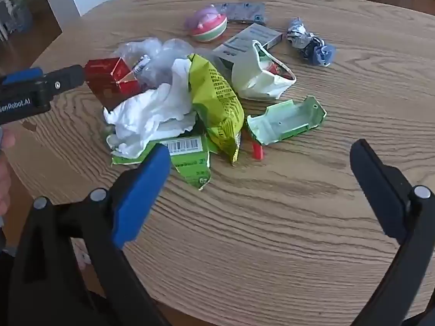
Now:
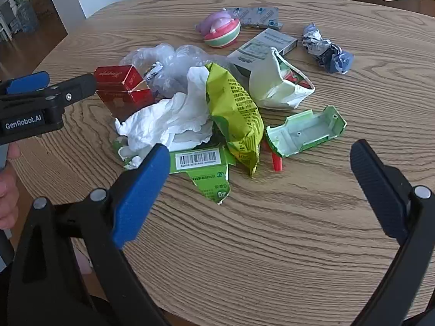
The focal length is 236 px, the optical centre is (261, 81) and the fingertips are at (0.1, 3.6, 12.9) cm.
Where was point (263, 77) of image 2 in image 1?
[244, 68]
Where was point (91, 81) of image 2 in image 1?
[80, 72]
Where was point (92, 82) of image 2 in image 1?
[82, 73]
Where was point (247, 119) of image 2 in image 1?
[225, 106]
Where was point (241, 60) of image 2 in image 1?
[226, 54]
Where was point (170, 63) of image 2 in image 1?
[156, 56]
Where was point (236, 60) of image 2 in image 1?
[221, 54]
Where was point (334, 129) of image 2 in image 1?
[315, 119]
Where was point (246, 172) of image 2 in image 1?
[227, 160]
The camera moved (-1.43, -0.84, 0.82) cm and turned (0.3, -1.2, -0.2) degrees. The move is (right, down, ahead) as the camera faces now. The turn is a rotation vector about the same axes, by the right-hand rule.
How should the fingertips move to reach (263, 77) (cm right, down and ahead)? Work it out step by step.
Same point in image 1: (244, 68)
Lens distortion: small
With the camera's turn undone = (244, 68) rotated by (-0.3, 1.2, 0.2) degrees = (249, 69)
Shift in x = 249 - 263 = -14 px
Pixels from centre = 249 - 261 = -12 px
Depth = (focal length * move right - pixels from centre * move ahead) / shift = (236 * (-1.43) - (-12) * 0.82) / (-14) = (-337.48 - (-9.84)) / (-14) = -327.64 / (-14) = 23.4 cm
Right of the camera = (x - centre x) * depth / focal length = (263 - 261) * 23.4 / 236 = 0.2 cm
Down from the camera = (y - centre y) * depth / focal length = (77 - 81) * 23.4 / 236 = -0.4 cm
From the fingertips = (right, down, depth) - fingertips = (0.2, -0.4, 23.4) - (0.1, 3.6, 12.9) = (0.1, -4.0, 10.5) cm
Between the fingers? no
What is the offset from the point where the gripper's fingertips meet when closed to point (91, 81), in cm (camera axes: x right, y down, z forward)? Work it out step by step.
Same point in image 1: (80, 72)
Lens distortion: too large to triangulate
Estimated depth ≈ 15.8 cm
Right of the camera ≈ -14.1 cm
Down from the camera ≈ 0.0 cm
From the fingertips = (right, down, depth) - fingertips = (-14.1, 0.0, 15.8) - (0.1, 3.6, 12.9) = (-14.2, -3.6, 2.9) cm
Between the fingers? no
